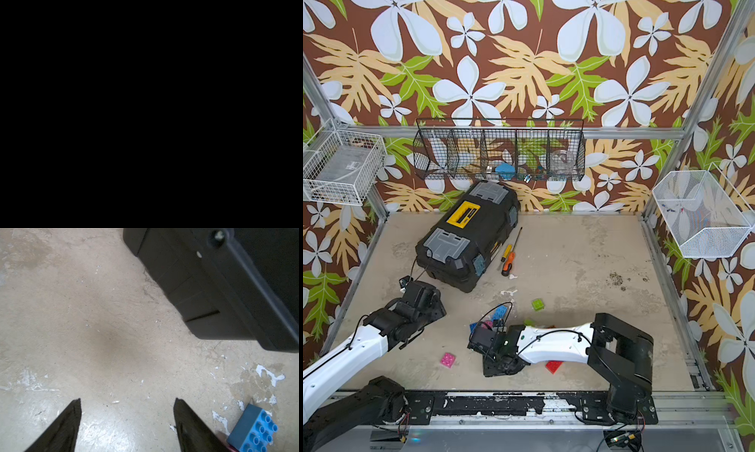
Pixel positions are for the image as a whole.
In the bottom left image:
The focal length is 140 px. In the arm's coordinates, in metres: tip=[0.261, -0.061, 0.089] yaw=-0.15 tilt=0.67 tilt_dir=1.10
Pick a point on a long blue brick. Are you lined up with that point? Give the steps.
Long blue brick: pixel (254, 431)
Spot straight below the gripper: (114, 383)
Offset right in the picture ≈ 0.183 m
Offset up in the picture ≈ -0.062 m
Picture right, in the arm's axes = (cos(yaw), sin(yaw)) = (cos(-0.15), sin(-0.15)) = (0.989, -0.149)
Picture up, in the arm's axes = (-sin(yaw), cos(yaw)) = (0.149, 0.989)
Move = offset right * picture right + offset up * picture up = 0.183 * (0.989, -0.149) + (-0.062) * (0.149, 0.989) = (0.172, -0.089) m
New position = tip + move = (0.261, -0.061) + (0.172, -0.089) = (0.433, -0.150) m
Length of the move = sqrt(0.172^2 + (-0.089)^2) = 0.194 m
Lined up (within 0.02 m)? 0.194 >= 0.02, so no
